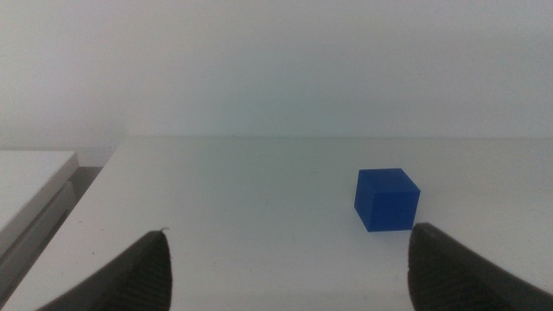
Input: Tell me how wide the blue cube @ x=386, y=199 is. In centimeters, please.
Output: 6.9 centimeters.
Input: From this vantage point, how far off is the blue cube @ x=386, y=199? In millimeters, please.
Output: 412 millimeters.
